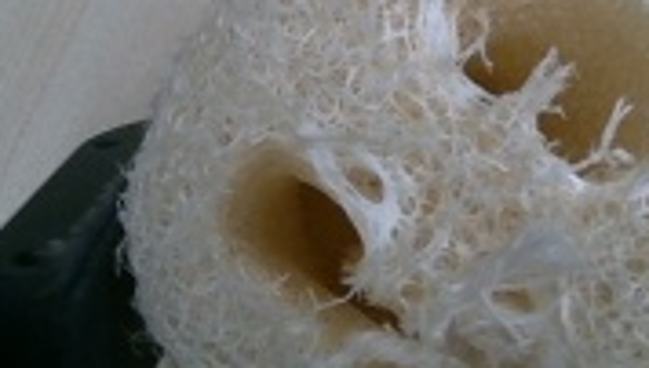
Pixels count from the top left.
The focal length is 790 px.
> What's the depth of point 628,249 in this frame? I need it in cm.
6.4 centimeters
> Could you work out the distance between point 483,300 and point 647,140? I need it in cm.
2.1 centimeters
> What is the depth value of point 621,12? I need it in cm.
7.0 centimeters
> Need depth of point 603,1 from the camera. I need it in cm.
7.0 centimeters
> Estimate how far from the lens point 483,300 is. I need it in cm.
6.3 centimeters
> Could you estimate how far point 647,140 is from the camera? I need it in cm.
6.8 centimeters
